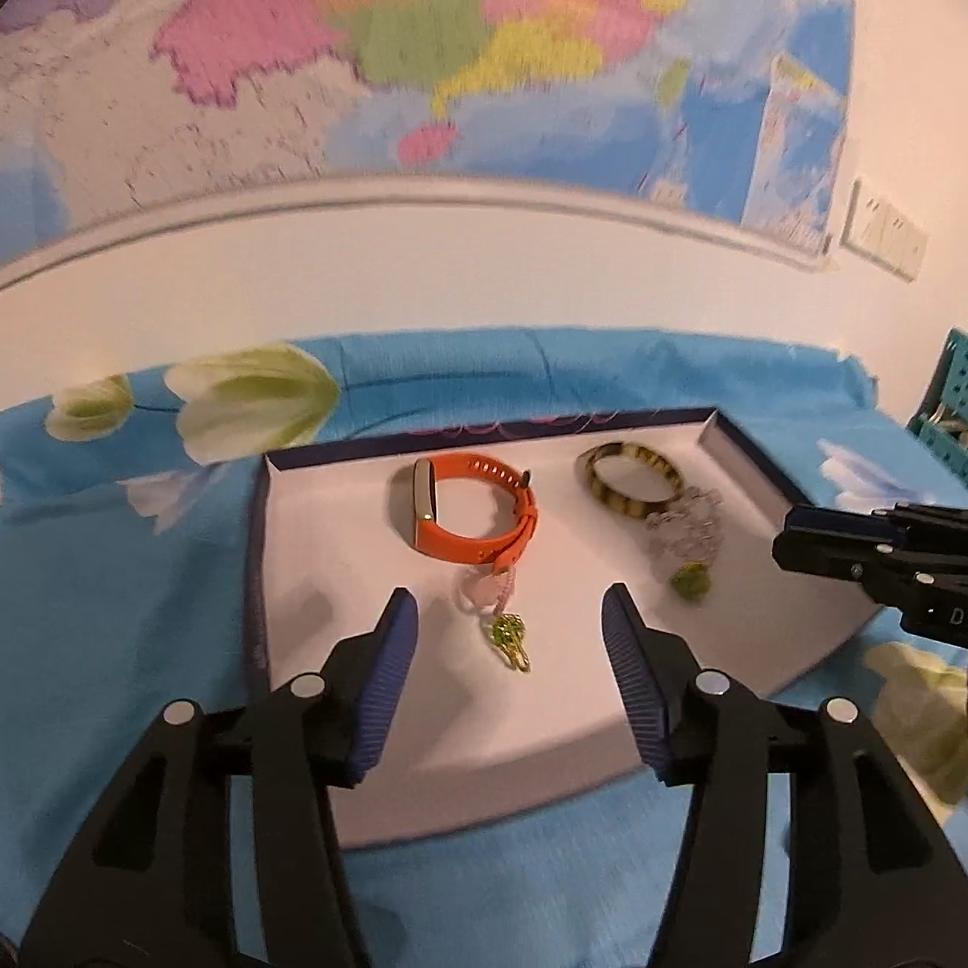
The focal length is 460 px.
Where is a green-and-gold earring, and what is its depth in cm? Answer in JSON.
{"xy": [510, 641], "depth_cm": 17.9}
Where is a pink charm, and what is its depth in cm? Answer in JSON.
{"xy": [482, 593], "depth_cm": 19.4}
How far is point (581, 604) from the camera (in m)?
0.202
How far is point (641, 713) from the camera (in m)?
0.081
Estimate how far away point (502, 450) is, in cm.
26.0
